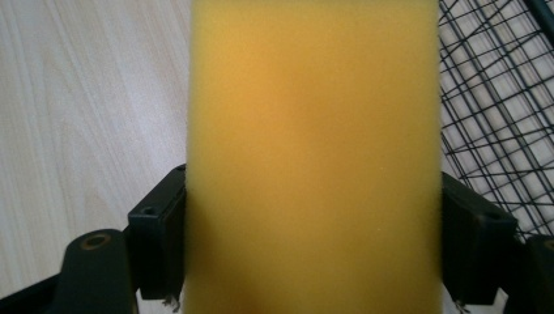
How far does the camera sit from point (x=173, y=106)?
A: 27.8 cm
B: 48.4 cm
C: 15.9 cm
C: 15.9 cm
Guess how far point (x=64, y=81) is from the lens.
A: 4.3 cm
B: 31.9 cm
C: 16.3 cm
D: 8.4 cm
C: 16.3 cm
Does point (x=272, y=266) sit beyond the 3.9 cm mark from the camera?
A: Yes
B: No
A: Yes
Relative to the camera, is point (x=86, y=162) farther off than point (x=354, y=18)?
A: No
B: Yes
B: Yes
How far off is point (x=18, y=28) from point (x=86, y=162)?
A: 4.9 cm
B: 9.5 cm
B: 9.5 cm
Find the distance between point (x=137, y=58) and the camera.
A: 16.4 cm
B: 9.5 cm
A: 16.4 cm
